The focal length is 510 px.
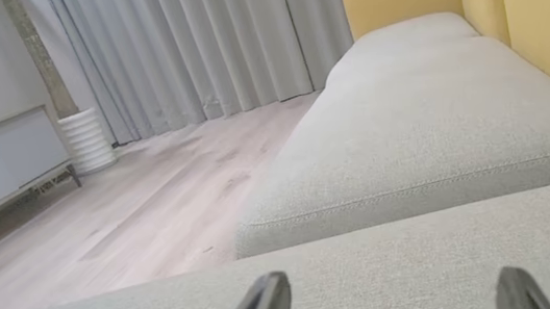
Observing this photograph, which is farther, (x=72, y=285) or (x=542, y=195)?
(x=72, y=285)

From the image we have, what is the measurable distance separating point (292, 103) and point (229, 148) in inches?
35.01

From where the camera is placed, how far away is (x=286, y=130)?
2.94m

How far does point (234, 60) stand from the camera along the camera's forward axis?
13.291 feet

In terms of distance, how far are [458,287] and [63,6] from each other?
428.2 cm

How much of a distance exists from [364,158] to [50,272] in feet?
5.19

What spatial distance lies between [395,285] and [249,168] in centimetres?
210.0

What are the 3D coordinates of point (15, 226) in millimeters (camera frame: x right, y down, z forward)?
(-1293, 381, 2880)

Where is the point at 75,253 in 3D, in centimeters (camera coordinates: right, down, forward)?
(-73.9, 38.2, 208.9)

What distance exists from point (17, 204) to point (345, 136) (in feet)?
9.89

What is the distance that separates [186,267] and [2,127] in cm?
178.9

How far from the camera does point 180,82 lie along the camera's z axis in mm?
4192

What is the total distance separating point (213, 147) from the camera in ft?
10.30

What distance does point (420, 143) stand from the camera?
2.341 feet

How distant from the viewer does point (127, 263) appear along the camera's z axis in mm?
1765

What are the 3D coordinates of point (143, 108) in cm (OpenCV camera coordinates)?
(-97.1, -32.3, 432.2)

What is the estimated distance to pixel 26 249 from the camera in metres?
2.40

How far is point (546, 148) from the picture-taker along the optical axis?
0.61 metres

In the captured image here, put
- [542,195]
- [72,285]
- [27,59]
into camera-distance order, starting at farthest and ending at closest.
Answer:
[27,59] → [72,285] → [542,195]

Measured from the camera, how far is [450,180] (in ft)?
2.08

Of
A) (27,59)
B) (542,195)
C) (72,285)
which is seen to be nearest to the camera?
(542,195)
